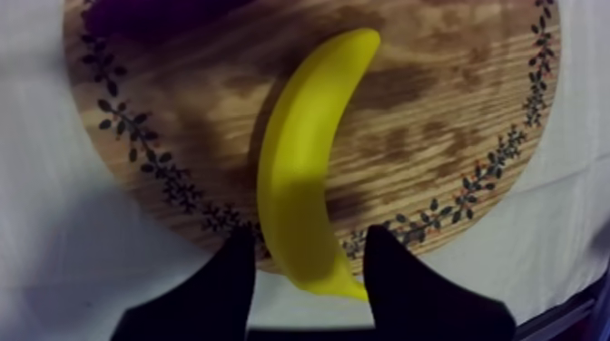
**How far does the yellow banana at (304,172) lie from the point of view of this shot in centimetres?**
Maybe 16.5 cm.

**From the camera, how far is the round wooden board at (437,99) in centimetres?**
About 20.8 cm.

**Estimate the camera's range to the surface at (573,287). In centimetres, please.**
It's about 28.9 cm away.

